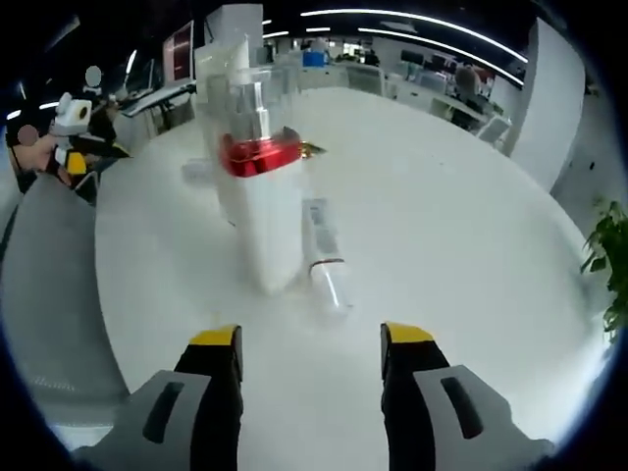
the tube at x=323, y=252 distance from viewpoint:
20.6 cm
point-to-point distance the surface at x=151, y=342–the tube at x=323, y=252:
19.4 cm
distance between the surface at x=445, y=93 and the surface at x=260, y=121:
365.0 cm
closest between the surface at x=260, y=121 and the surface at x=359, y=401:
the surface at x=260, y=121
the surface at x=151, y=342 depth value:
13.1 cm
est. distance the surface at x=228, y=260 to the surface at x=359, y=401:
17.5 cm
range to the surface at x=420, y=300:
17.1 cm
